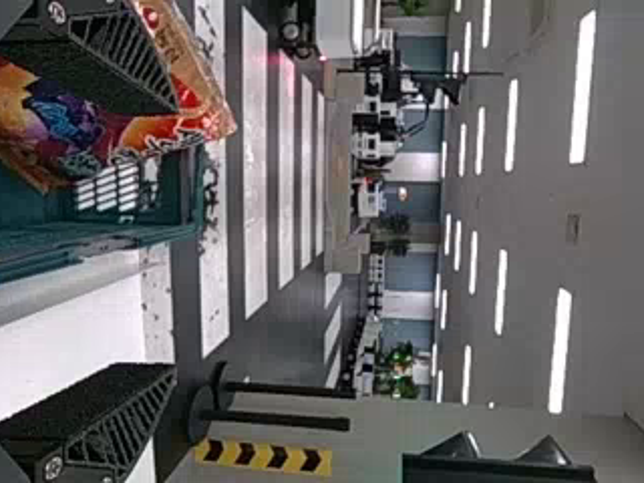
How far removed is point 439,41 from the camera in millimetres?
13292

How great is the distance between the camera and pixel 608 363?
10.071 feet

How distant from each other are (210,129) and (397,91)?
395.34 inches

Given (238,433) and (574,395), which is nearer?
(238,433)

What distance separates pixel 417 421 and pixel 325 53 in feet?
11.039

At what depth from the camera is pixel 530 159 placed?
16.723 ft

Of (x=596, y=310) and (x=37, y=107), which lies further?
(x=596, y=310)

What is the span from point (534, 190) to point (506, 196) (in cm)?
123.7

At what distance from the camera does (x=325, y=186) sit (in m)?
6.581

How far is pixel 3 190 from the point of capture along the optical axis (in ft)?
1.380

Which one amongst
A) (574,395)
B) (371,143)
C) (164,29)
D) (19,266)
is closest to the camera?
(19,266)

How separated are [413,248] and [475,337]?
6.292 meters

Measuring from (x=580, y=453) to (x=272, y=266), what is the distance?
2.646 metres

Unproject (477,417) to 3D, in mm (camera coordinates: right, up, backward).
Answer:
(1030, -1163, -2828)

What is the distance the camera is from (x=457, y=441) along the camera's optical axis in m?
1.842

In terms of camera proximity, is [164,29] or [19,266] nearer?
[19,266]

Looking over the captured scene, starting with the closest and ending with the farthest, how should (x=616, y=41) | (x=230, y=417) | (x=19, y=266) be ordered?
1. (x=19, y=266)
2. (x=230, y=417)
3. (x=616, y=41)

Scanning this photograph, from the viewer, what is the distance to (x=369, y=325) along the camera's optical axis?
12.771 m

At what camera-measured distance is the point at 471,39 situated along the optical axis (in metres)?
9.111

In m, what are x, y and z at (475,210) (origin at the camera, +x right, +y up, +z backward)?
(3.013, 0.609, -8.398)

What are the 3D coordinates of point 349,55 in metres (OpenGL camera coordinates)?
(0.267, 1.801, -4.190)

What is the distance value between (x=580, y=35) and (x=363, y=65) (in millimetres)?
4738

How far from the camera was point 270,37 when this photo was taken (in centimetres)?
366.6
